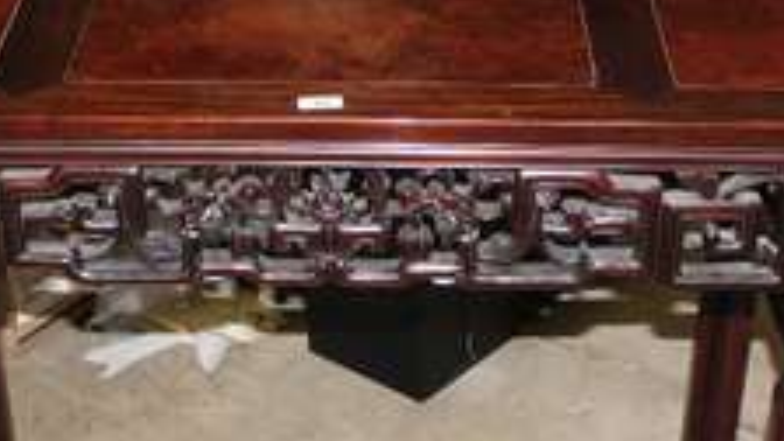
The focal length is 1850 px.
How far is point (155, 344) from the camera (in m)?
2.920
